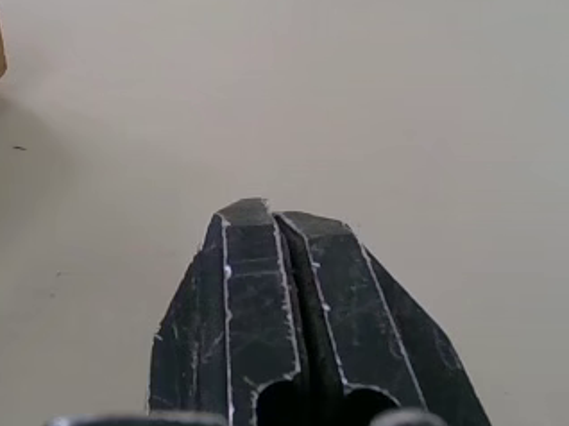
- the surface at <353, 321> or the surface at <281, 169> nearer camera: surface at <353, 321>
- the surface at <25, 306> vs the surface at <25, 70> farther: surface at <25, 70>
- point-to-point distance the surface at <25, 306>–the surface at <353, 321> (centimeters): 7.0
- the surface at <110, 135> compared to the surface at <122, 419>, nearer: surface at <122, 419>
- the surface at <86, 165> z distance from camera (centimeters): 14.4
